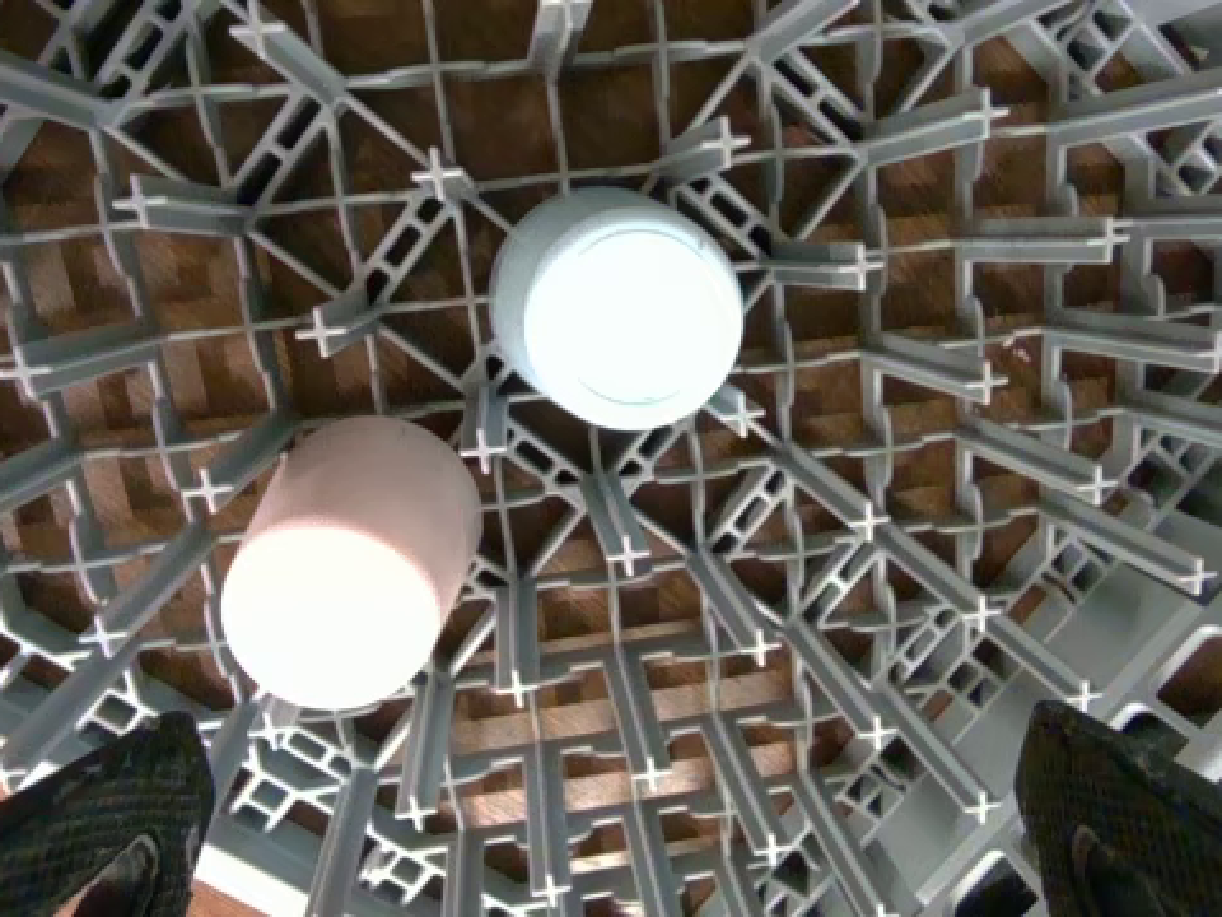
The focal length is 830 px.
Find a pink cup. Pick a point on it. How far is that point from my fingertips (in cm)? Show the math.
Where the fingertips would meet: pixel (611, 752), depth ≈ 9.5 cm
Pink cup: pixel (344, 566), depth ≈ 21.7 cm
Forward = object depth - fingertip depth = 21.7 - 9.5 = 12.2 cm
Right of the fingertips ≈ -7.1 cm
Down from the fingertips ≈ -0.6 cm
Straight-line distance = sqrt(forward^2 + right^2 + down^2) = sqrt(12.2^2 + (-7.1)^2 + (-0.6)^2) = 14.1 cm
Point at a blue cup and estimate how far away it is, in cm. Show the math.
Pixel: (614, 306)
Edges: (565, 409), (666, 206)
Apparent size = sqrt((666 - 565)^2 + (409 - 206)^2) = 227 px
True size ≈ 5.7 cm
Distance from the camera = focal length * true size / apparent size = 830 * 5.7 / 227 = 20.8 cm
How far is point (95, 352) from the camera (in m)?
0.242
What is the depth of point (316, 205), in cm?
27.6
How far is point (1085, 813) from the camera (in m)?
0.083
